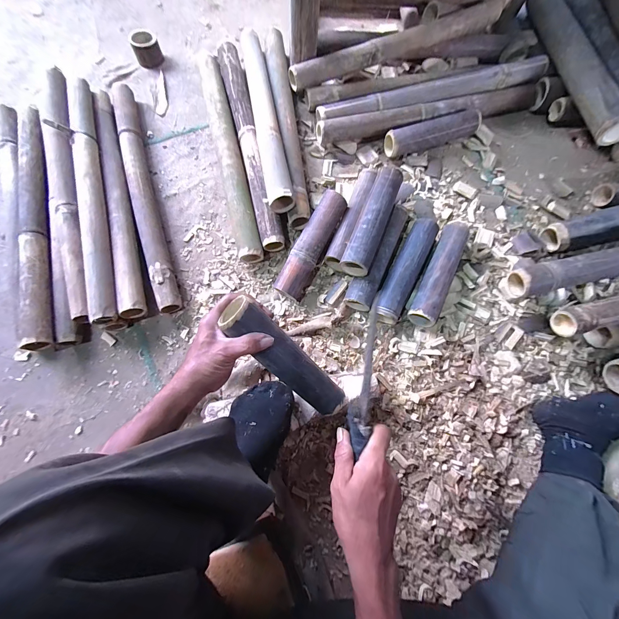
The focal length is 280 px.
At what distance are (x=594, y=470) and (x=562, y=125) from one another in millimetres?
916

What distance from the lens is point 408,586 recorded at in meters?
0.50

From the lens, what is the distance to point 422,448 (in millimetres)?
566

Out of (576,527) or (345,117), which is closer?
(576,527)

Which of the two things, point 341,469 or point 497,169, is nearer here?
point 341,469

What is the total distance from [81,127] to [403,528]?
1.12 metres

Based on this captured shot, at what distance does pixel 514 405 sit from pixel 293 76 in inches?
37.48

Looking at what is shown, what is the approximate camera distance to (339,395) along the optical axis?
0.48m

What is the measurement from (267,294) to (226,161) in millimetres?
343

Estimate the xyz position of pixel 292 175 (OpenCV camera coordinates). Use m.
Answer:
(-0.041, -0.318, 0.662)

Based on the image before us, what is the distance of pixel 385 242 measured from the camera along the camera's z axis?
62.7 cm

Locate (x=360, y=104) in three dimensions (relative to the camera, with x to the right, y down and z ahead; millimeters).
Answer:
(137, -547, 744)

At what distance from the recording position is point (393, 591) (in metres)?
0.29

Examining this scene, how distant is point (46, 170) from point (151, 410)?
698 millimetres

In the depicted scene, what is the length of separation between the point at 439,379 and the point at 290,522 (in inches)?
15.88

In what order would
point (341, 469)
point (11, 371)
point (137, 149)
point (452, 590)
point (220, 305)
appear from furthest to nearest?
point (137, 149) → point (11, 371) → point (452, 590) → point (220, 305) → point (341, 469)

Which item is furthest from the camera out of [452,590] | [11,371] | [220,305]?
[11,371]

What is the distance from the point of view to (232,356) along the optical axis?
0.36 meters

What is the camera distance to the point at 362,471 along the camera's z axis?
328 mm

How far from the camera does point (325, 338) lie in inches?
24.15

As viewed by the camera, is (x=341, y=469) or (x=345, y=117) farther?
(x=345, y=117)

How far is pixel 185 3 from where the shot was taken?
93.0 centimetres

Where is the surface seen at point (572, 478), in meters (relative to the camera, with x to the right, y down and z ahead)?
(0.449, 0.289, 0.477)
